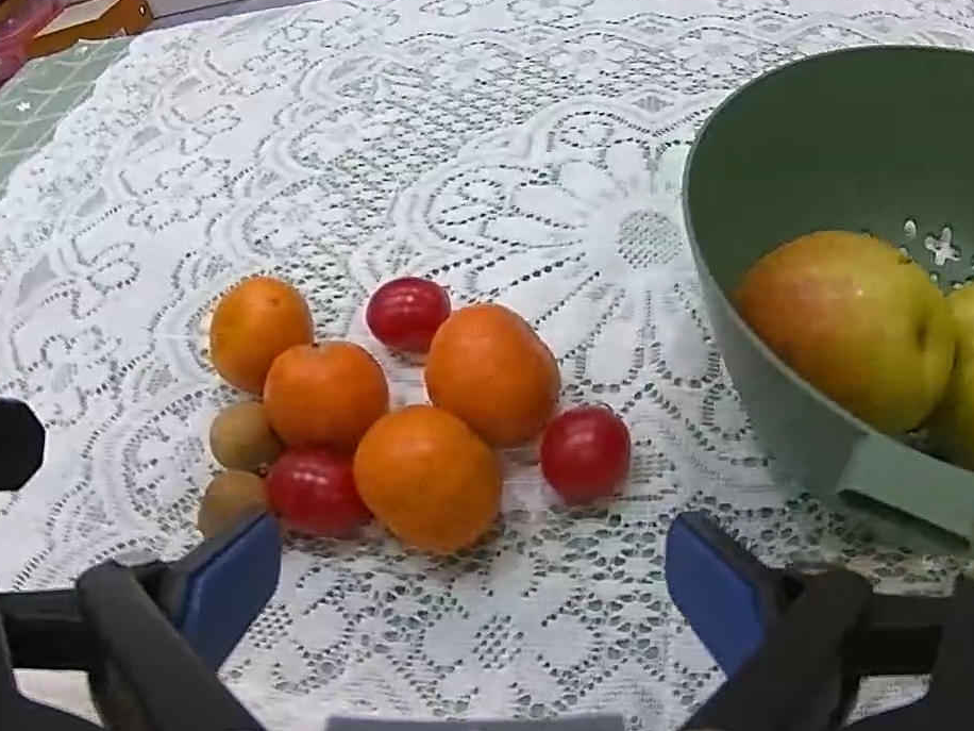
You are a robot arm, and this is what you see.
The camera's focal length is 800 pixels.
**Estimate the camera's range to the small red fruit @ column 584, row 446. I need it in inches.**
The small red fruit @ column 584, row 446 sits about 9.6 in away.

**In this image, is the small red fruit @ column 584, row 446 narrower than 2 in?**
yes

